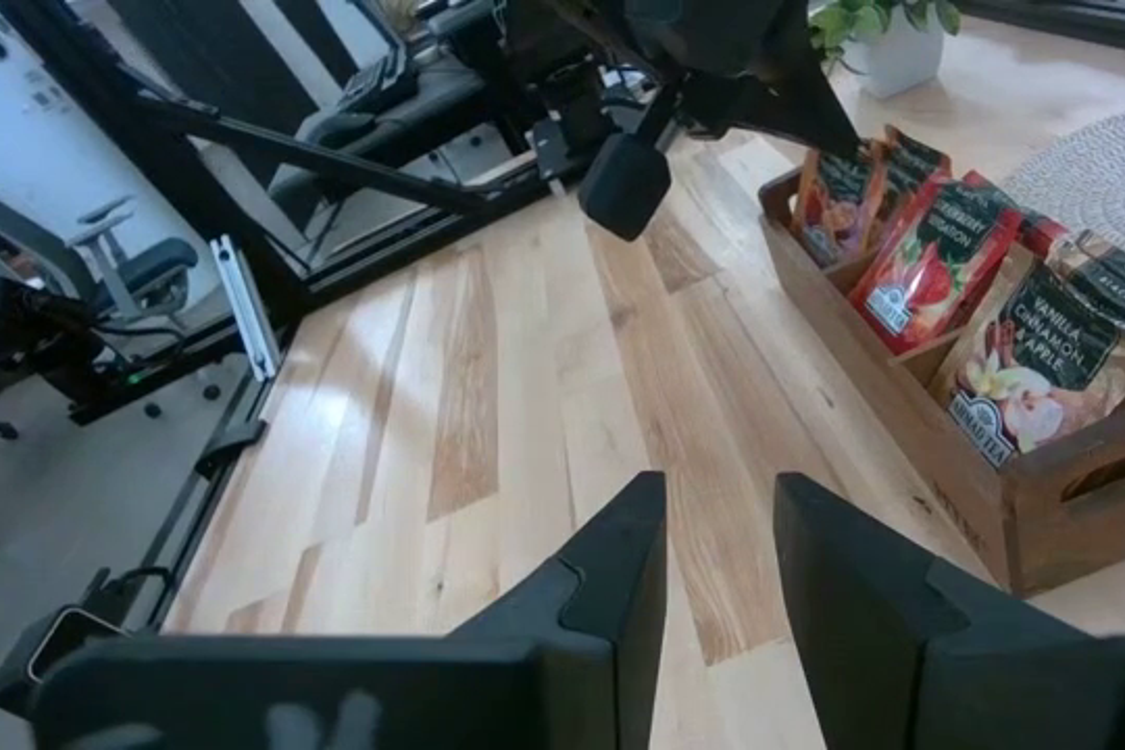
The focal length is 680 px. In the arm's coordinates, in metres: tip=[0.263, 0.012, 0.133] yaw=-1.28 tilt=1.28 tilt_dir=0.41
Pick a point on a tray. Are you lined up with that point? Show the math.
Tray: at (1071, 490)
Spot straight below the gripper: below the image
Gap right in the image ≈ 0.084 m
Gap up in the image ≈ 0.067 m
Image right, in the arm's axes = (cos(yaw), sin(yaw)) = (cos(-1.28), sin(-1.28)) = (0.287, -0.958)
Image up, in the arm's axes = (-sin(yaw), cos(yaw)) = (0.958, 0.287)
Move = gap right * image right + gap up * image up = 0.084 * (0.287, -0.958) + 0.067 * (0.958, 0.287) = (0.088, -0.061) m
Goal = tip + move = (0.263, 0.012) + (0.088, -0.061) = (0.351, -0.049) m
Length of the move = sqrt(0.088^2 + (-0.061)^2) = 0.107 m
Lined up (within 0.02 m)? 0.107 >= 0.02, so no
